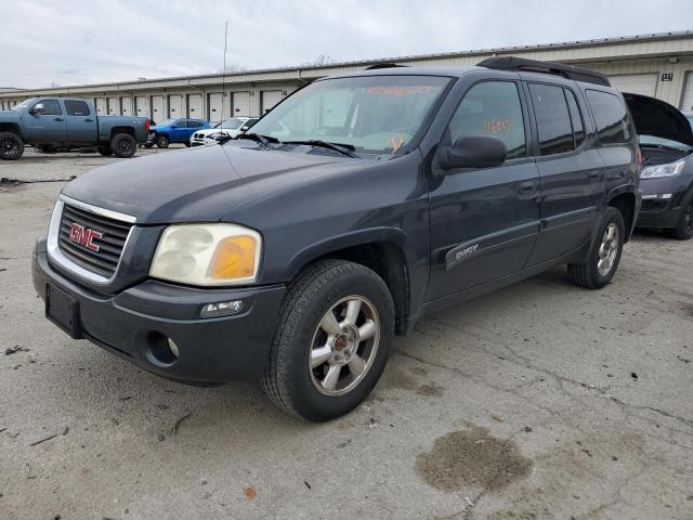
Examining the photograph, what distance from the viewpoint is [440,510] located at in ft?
6.96

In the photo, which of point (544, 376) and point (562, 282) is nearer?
point (544, 376)

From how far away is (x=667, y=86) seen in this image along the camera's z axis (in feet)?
60.5

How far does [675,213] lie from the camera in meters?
7.18

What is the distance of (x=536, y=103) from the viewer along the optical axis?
3.81 m

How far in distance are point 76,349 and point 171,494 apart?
157 centimetres

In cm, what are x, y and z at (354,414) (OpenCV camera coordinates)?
(4, 77, 278)

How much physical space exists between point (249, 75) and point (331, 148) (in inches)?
1259

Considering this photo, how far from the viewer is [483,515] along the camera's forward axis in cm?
210

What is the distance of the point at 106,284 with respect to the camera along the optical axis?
2.32 meters

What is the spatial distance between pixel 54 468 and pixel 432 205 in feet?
6.91

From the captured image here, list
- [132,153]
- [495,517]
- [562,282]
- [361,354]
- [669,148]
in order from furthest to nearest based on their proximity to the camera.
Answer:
1. [132,153]
2. [669,148]
3. [562,282]
4. [361,354]
5. [495,517]

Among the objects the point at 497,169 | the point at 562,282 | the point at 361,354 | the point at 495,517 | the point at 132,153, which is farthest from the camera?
the point at 132,153

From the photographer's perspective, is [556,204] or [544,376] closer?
[544,376]

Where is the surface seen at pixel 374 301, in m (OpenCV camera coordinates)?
(0.13, 0.20, 2.68)

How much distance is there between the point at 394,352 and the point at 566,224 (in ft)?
5.47

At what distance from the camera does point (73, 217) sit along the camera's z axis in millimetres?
2729

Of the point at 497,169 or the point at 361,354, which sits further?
the point at 497,169

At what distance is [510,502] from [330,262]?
4.05 feet

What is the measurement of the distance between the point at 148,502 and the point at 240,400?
2.65ft

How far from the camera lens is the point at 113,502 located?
6.89ft

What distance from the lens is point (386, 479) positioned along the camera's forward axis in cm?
229

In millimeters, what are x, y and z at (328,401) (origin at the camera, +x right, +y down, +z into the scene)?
(-84, 660, 2598)
